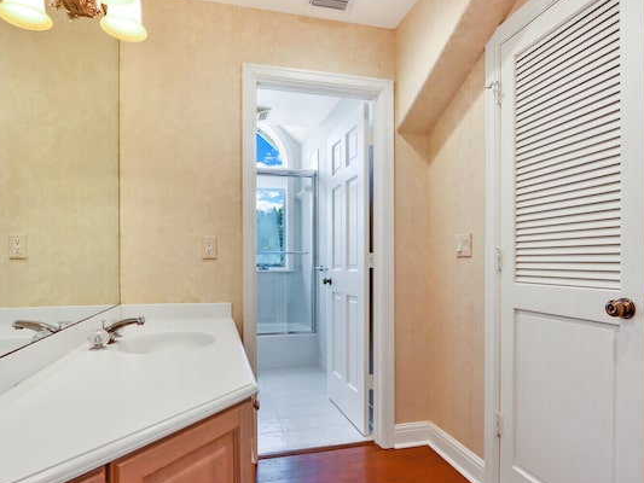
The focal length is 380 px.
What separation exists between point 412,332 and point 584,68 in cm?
149

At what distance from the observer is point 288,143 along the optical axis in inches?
181

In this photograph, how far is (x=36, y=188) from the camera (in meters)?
1.15

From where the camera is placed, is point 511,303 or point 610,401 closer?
point 610,401

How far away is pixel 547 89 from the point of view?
1.51m

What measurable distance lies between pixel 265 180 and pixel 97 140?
269 cm

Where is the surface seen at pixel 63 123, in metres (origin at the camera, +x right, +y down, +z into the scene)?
(-0.93, -0.42, 1.34)

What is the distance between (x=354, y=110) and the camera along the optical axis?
2586 mm

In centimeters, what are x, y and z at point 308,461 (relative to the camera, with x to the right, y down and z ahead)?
(-7, 118, 202)

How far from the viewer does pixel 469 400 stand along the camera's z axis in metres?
1.94

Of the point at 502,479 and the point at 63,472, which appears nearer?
the point at 63,472

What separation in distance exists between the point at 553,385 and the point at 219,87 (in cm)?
203

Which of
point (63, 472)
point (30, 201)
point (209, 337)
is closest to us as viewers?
point (63, 472)

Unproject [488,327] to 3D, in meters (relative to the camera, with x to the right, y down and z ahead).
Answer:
(0.77, 0.40, 1.78)

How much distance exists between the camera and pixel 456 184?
2.04 m

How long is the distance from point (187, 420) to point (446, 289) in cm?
166

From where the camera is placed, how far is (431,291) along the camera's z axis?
2.25 m

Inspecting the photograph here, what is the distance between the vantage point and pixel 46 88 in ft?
4.04

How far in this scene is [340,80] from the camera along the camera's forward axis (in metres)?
2.17

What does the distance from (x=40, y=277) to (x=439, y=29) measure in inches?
77.7

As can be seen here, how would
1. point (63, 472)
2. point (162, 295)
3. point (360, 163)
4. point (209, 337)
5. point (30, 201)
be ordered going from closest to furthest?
1. point (63, 472)
2. point (30, 201)
3. point (209, 337)
4. point (162, 295)
5. point (360, 163)

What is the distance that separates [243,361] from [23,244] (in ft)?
2.38

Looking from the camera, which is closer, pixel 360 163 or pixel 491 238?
pixel 491 238
